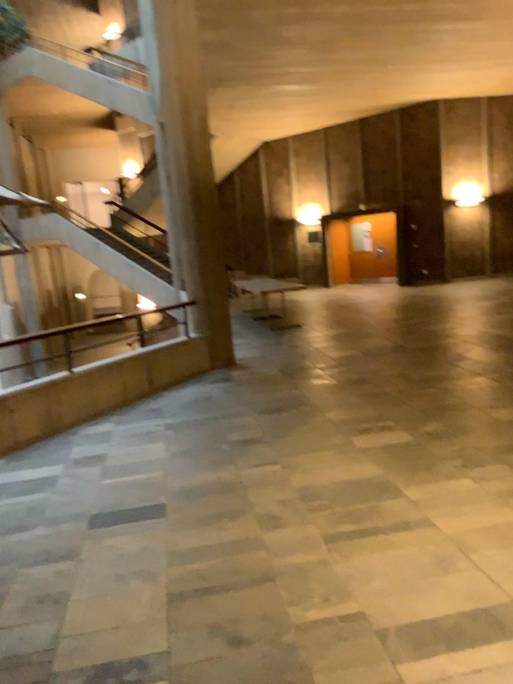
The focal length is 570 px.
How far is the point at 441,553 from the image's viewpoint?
2.69 metres

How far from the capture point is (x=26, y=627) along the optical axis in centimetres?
243

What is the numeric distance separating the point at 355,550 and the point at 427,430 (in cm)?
173

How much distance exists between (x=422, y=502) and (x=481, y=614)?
3.16ft

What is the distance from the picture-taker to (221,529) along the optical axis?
3.10 m

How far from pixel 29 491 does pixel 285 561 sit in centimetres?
202

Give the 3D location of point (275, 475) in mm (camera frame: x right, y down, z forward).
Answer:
(117, 895, 3732)

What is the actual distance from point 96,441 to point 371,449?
2.33m

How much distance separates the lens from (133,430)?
16.4ft

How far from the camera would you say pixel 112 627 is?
2377 mm

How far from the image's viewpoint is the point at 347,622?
7.44 ft

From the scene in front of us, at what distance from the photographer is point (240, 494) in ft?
11.5

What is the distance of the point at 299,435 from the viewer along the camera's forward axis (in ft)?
14.5

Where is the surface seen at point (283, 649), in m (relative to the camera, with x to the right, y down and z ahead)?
(0.10, 1.18, 2.15)

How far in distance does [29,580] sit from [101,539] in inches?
16.8

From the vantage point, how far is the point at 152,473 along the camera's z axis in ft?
13.1

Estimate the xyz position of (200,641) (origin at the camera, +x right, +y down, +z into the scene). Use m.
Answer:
(-0.23, 1.20, 2.24)
